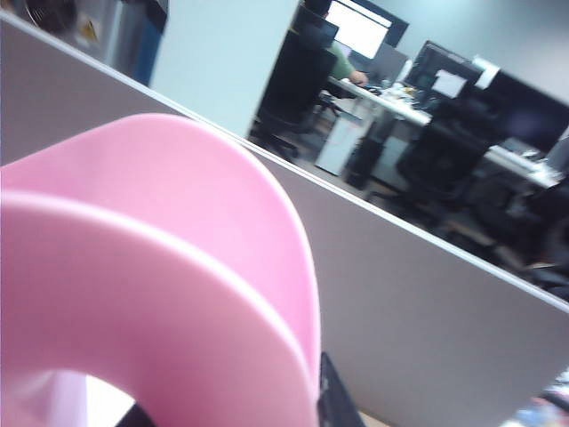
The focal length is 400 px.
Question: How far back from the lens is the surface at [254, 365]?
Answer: 7 centimetres, roughly.

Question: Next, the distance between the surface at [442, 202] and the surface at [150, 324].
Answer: About 320 centimetres, straight-line.

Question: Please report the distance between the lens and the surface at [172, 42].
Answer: 190 centimetres, roughly.

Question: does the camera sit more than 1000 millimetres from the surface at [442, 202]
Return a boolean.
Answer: true

